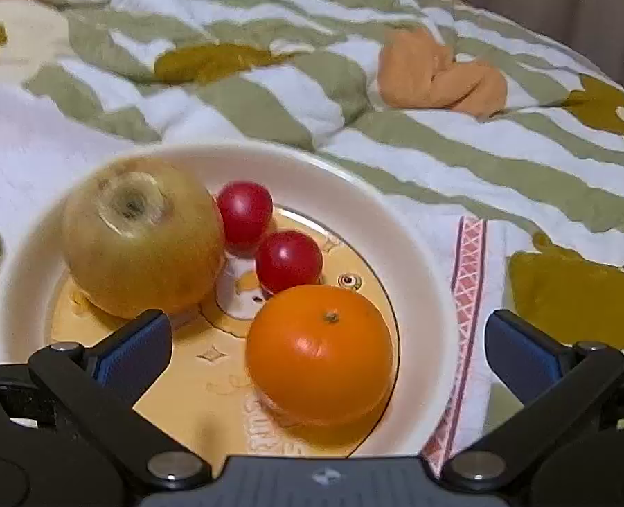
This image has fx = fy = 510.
Question: How far is the large yellowish pear @ <143, 246> from where the picture was taken?
[A] 13 inches
[B] 8 inches
Answer: B

Question: I need to know which is nearer the camera, the plate @ <418, 253> or point <594, 43>.
[A] the plate @ <418, 253>
[B] point <594, 43>
Answer: A

Question: Farther one, point <572, 130> or the orange @ <321, 354>?
[A] the orange @ <321, 354>
[B] point <572, 130>
Answer: B

Question: For my depth test, please say which of point <251, 265> and point <192, 282> is the farther object.
[A] point <192, 282>
[B] point <251, 265>
Answer: B

